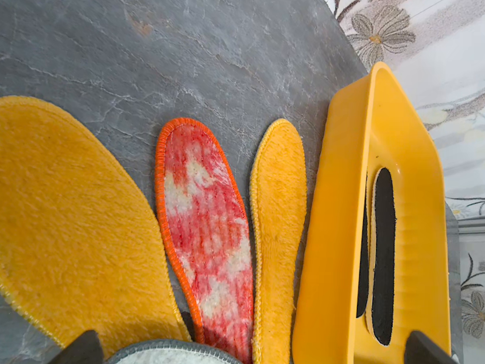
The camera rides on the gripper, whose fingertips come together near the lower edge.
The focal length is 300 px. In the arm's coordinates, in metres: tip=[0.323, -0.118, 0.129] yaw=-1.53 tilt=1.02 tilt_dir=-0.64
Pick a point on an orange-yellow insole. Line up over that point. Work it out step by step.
Orange-yellow insole: at (62, 223)
Where the gripper would land: (122, 311)
Offset right in the picture ≈ -0.035 m
Offset up in the picture ≈ 0.043 m
Picture right, in the arm's axes = (cos(yaw), sin(yaw)) = (cos(-1.53), sin(-1.53)) = (0.041, -0.999)
Picture up, in the arm's axes = (-sin(yaw), cos(yaw)) = (0.999, 0.041)
Move = offset right × picture right + offset up × picture up = -0.035 × (0.041, -0.999) + 0.043 × (0.999, 0.041) = (0.042, 0.037) m
New position = tip + move = (0.323, -0.118) + (0.042, 0.037) = (0.365, -0.081) m
Length of the move = √(0.042² + 0.037²) = 0.056 m
Already lined up (within 0.02 m)? 0.056 ≥ 0.02, so no
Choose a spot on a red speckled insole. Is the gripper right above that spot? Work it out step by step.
Red speckled insole: at (203, 219)
Where the gripper would land: (122, 311)
Offset right in the picture ≈ 0.053 m
Offset up in the picture ≈ 0.053 m
Picture right, in the arm's axes = (cos(yaw), sin(yaw)) = (cos(-1.53), sin(-1.53)) = (0.041, -0.999)
Picture up, in the arm's axes = (-sin(yaw), cos(yaw)) = (0.999, 0.041)
Move = offset right × picture right + offset up × picture up = 0.053 × (0.041, -0.999) + 0.053 × (0.999, 0.041) = (0.055, -0.051) m
New position = tip + move = (0.323, -0.118) + (0.055, -0.051) = (0.378, -0.169) m
Length of the move = √(0.055² + (-0.051)²) = 0.075 m
Lined up (within 0.02 m)? 0.075 ≥ 0.02, so no
